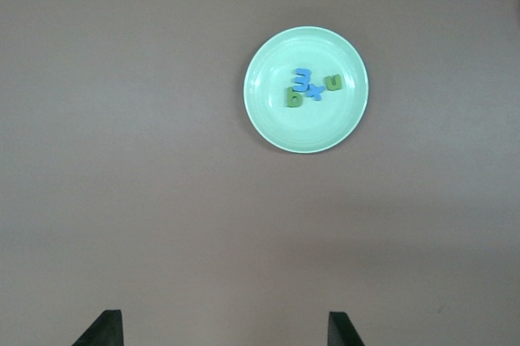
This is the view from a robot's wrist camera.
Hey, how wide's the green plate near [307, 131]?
From the image, the width of the green plate near [307, 131] is estimated at 20.1 cm.
